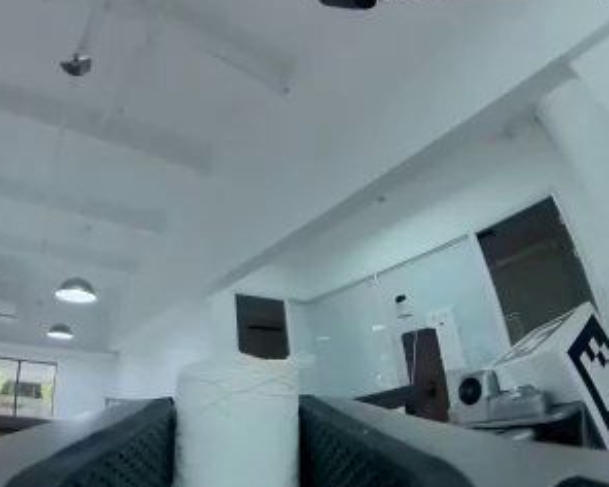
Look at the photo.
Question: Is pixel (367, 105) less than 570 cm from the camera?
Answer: Yes.

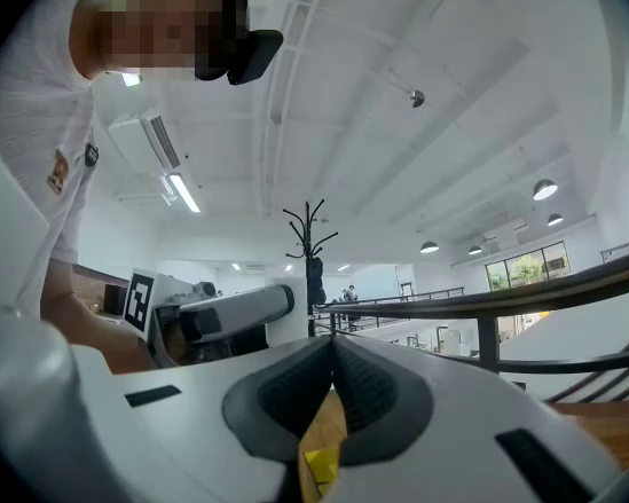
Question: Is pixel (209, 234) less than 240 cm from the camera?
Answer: No.

